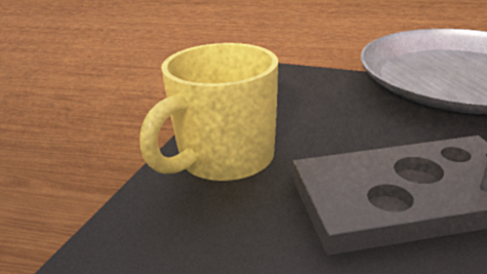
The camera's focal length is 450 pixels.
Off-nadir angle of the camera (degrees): 60
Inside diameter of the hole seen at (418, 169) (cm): 2.9
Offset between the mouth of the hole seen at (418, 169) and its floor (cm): 1.0
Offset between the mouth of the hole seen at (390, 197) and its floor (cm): 0.9
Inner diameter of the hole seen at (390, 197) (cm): 2.5
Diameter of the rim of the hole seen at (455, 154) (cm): 1.8
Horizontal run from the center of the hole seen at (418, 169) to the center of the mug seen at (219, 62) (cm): 12.8
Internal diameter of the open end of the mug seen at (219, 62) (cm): 6.6
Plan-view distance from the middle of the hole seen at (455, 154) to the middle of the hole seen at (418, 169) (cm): 3.2
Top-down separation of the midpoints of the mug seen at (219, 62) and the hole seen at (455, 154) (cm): 15.0
